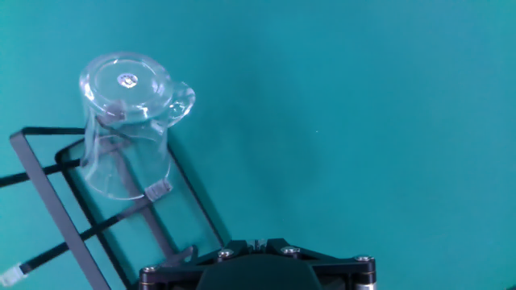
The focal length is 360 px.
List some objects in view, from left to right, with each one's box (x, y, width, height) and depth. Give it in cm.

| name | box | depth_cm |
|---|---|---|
| black metal rack | [0, 127, 224, 163] | 28.1 |
| clear glass mug | [80, 52, 115, 148] | 30.4 |

